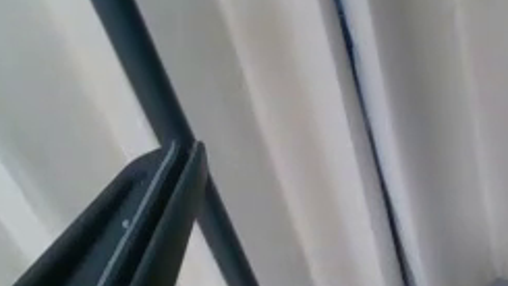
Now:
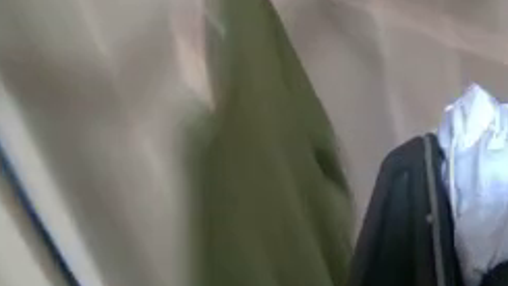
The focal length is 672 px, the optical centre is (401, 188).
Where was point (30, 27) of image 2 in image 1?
out of view
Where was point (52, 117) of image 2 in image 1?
out of view
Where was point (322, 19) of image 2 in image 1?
out of view
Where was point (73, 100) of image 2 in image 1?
out of view
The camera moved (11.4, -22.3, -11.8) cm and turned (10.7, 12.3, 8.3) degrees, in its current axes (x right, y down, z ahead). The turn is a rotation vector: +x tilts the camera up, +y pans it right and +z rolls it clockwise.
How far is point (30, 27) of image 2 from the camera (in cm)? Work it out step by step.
Same point in image 1: out of view, so can't triangulate
Depth ≈ 58.1 cm
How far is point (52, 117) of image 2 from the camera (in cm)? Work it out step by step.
Same point in image 1: out of view, so can't triangulate
Depth ≈ 61.4 cm
